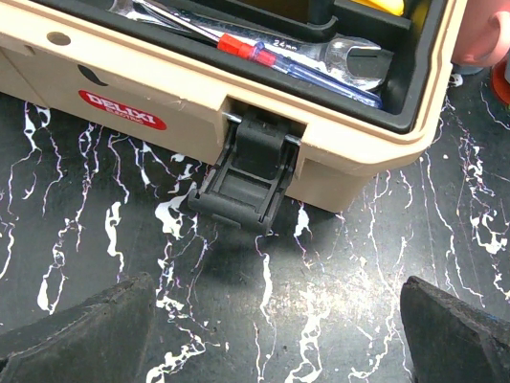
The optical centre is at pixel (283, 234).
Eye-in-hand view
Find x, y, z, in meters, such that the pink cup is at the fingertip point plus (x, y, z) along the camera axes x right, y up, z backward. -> 0.190, 0.211, -0.251
